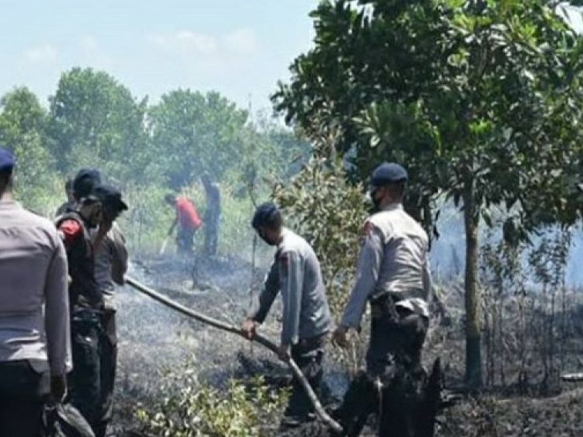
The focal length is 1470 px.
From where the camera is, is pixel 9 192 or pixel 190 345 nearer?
pixel 9 192

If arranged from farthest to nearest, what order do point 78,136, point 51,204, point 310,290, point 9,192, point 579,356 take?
point 78,136 > point 51,204 > point 579,356 > point 310,290 > point 9,192

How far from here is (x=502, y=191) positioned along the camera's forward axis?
45.5ft

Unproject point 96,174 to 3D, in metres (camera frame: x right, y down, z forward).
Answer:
(-1.25, -0.28, 9.42)

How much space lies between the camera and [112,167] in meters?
43.3

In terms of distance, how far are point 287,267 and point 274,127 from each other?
40502 millimetres

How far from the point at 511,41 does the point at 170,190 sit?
32.4m

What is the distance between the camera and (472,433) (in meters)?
10.4

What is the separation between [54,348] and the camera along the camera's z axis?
6.51 metres

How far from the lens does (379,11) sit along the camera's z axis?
14.0 m

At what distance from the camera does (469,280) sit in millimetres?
14250

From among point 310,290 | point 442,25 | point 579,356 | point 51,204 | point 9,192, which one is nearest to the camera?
point 9,192

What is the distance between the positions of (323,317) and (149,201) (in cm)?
3231

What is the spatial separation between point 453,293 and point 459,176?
427 inches

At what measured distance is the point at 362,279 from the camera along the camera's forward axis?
8.46 metres

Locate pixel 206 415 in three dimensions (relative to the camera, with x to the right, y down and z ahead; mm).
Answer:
(-439, 1013, 7573)

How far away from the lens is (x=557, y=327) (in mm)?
19829

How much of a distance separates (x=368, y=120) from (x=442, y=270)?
61.3 feet

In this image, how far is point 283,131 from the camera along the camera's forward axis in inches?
1856

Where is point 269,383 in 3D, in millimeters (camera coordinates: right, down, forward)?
(-183, 1371, 12234)

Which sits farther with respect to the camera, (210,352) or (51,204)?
(51,204)

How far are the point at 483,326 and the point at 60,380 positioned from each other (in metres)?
12.0

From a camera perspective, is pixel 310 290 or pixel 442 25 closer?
pixel 310 290
